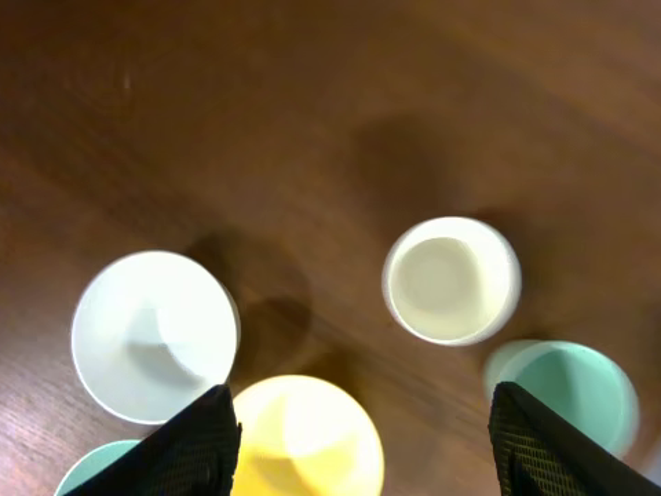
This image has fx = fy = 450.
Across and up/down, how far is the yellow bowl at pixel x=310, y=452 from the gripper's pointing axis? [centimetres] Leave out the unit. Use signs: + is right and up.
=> -4.5, -22.1
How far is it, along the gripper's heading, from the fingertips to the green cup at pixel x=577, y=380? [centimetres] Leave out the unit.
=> 17.2
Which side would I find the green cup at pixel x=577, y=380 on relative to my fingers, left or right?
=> right
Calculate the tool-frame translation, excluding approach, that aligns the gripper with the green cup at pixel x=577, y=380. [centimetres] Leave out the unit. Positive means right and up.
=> 14.8, -15.0
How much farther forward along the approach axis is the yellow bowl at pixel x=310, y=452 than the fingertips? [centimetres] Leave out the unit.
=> 17.0
